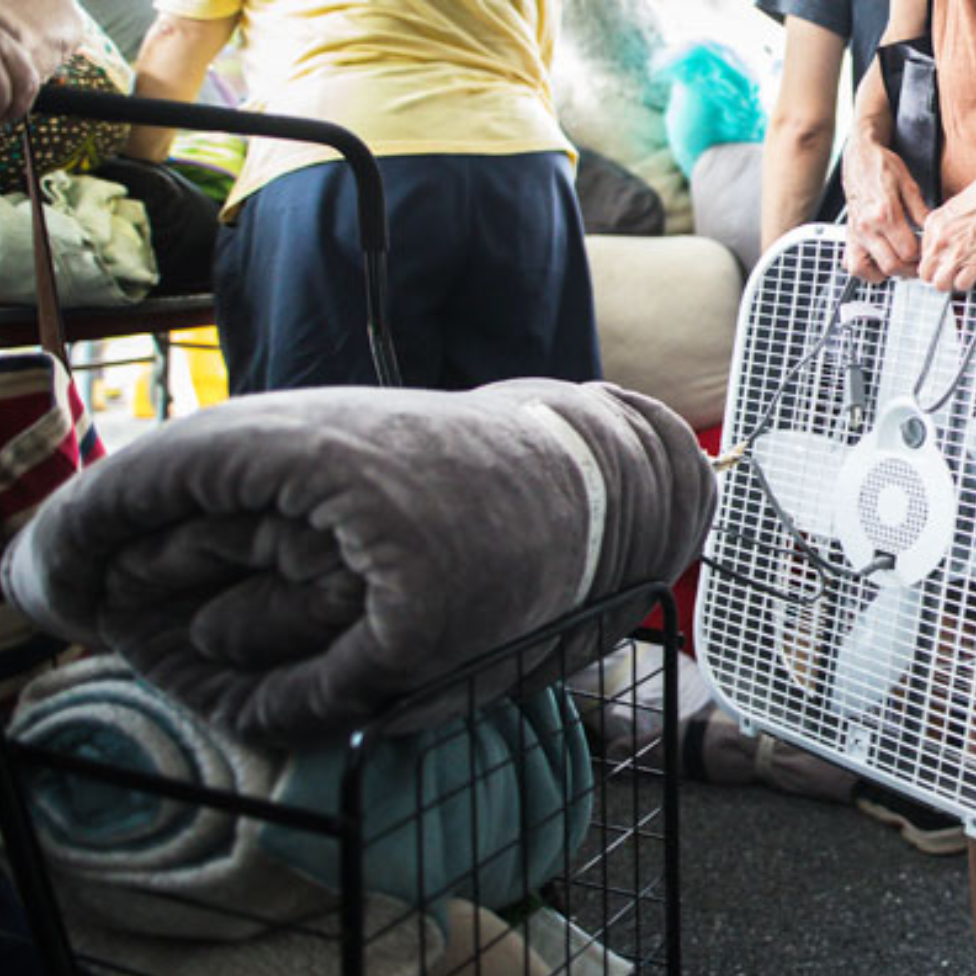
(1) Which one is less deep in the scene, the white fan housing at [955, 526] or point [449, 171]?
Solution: white fan housing at [955, 526]
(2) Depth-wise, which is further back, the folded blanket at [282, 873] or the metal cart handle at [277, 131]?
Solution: metal cart handle
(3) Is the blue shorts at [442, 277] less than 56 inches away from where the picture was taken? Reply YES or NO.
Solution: NO.
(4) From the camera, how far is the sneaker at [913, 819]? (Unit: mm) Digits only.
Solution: 2521
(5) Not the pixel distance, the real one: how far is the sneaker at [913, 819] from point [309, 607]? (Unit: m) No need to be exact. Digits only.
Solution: 1.52
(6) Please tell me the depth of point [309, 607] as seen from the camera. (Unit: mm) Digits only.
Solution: 1189
